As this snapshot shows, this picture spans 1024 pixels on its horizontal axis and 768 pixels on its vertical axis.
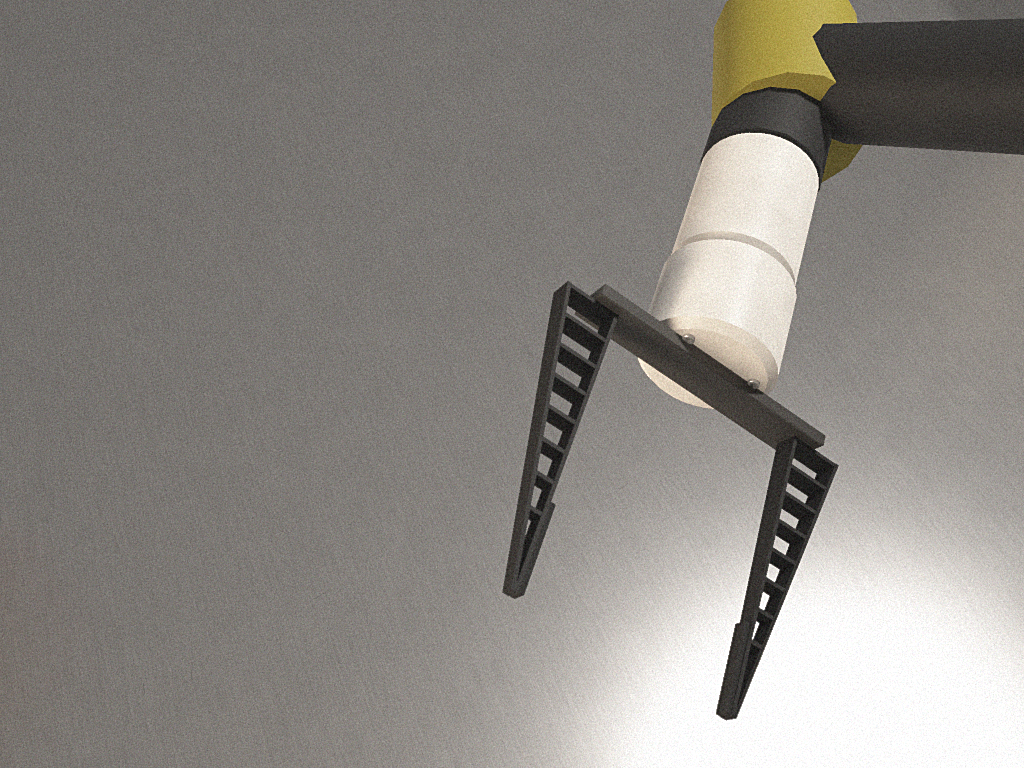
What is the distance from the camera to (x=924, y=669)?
116.8cm

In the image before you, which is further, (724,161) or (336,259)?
(336,259)

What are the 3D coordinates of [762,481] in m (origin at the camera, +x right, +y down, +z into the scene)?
(0.305, 0.119, 1.306)

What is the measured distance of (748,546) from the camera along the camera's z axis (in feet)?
4.11

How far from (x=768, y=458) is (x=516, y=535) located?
3.330 feet

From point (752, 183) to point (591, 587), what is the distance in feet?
2.71

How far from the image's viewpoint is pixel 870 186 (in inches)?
63.41

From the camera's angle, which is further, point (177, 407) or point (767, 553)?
point (177, 407)

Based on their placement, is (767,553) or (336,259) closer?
(767,553)

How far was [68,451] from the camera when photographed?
131.9 centimetres

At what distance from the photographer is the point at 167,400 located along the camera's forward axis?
1.37m

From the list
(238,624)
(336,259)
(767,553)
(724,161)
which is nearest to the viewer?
(767,553)

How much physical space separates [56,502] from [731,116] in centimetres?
104.8

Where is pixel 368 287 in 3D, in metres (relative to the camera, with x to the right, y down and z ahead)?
(-0.198, -0.133, 1.481)

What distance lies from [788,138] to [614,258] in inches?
41.06

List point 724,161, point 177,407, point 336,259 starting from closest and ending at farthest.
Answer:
point 724,161
point 177,407
point 336,259

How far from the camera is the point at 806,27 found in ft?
1.66

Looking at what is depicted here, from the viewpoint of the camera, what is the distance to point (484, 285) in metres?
1.49

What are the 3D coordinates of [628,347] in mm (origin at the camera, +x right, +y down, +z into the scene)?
(47, -15, 429)

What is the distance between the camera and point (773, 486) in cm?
43.2

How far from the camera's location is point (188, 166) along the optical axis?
5.310 ft

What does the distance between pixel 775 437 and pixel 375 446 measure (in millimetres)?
929

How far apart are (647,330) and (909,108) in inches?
6.45
